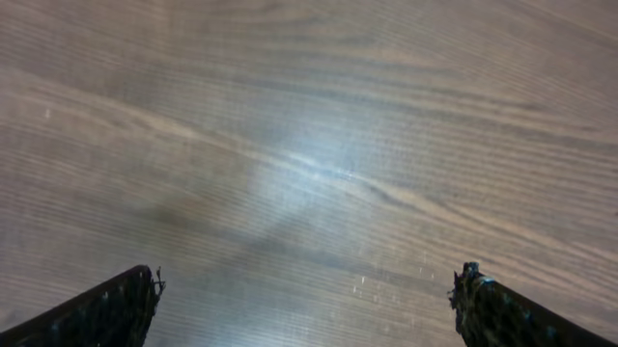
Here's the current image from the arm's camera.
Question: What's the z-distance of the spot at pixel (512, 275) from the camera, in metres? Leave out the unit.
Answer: 0.293

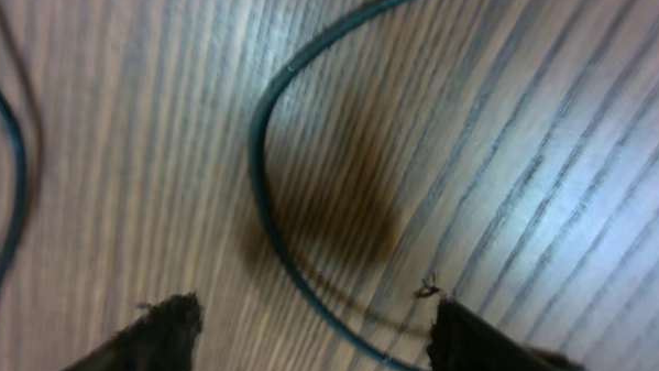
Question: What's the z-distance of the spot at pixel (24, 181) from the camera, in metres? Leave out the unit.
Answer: 0.124

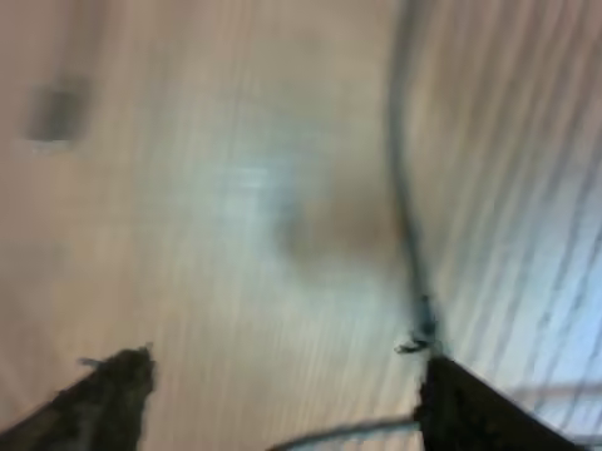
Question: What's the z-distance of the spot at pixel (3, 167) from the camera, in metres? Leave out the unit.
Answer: 0.200

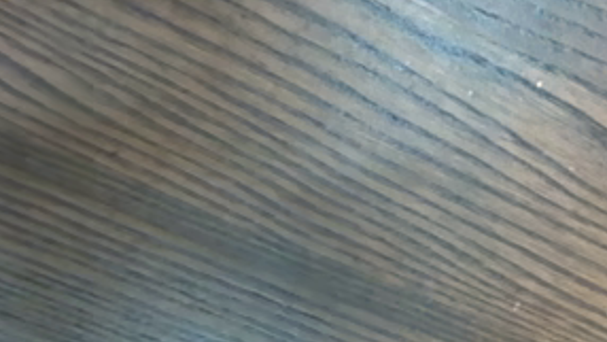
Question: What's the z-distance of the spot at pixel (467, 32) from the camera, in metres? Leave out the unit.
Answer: 0.184

